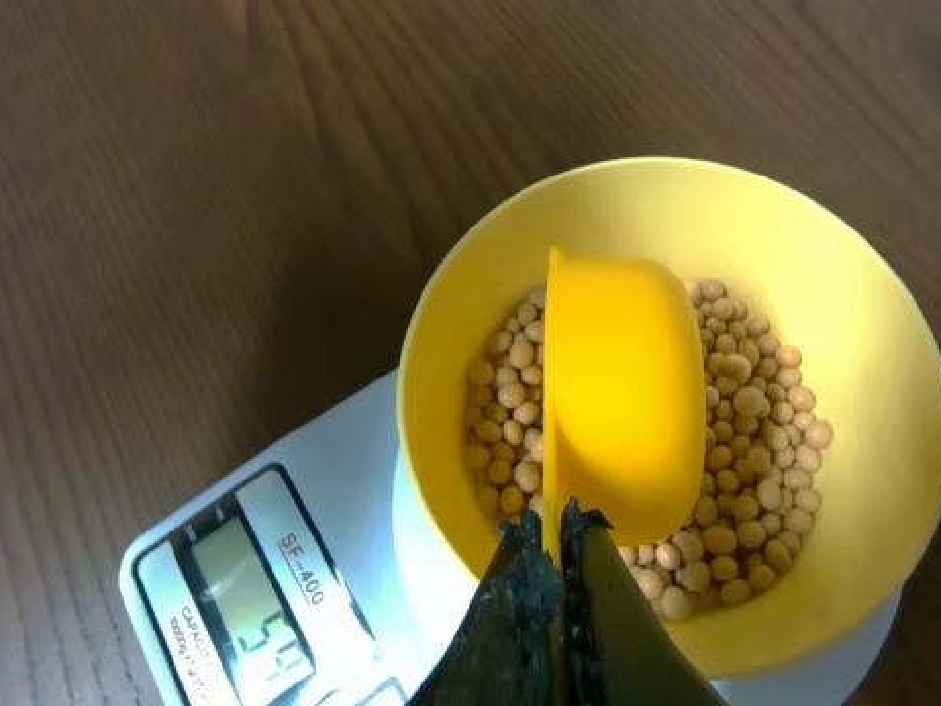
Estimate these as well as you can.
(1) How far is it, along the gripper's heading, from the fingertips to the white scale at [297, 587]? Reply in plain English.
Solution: Only counting the approach direction, the white scale at [297, 587] is forward of the fingertip plane by 68 millimeters.
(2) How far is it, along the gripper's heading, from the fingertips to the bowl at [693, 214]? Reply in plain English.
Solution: Only counting the approach direction, the bowl at [693, 214] is forward of the fingertip plane by 95 millimeters.
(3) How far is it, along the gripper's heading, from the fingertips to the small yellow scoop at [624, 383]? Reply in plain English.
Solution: Only counting the approach direction, the small yellow scoop at [624, 383] is forward of the fingertip plane by 28 millimeters.
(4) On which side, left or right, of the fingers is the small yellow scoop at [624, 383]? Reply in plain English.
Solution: The small yellow scoop at [624, 383] lies to the gripper's right.
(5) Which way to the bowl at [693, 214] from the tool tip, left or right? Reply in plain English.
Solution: To center on the bowl at [693, 214], the arm must translate right.
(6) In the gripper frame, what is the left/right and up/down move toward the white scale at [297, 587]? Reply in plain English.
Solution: The sideways and vertical offset from the gripper's axis to the white scale at [297, 587] is 71 millimeters left and 69 millimeters down.
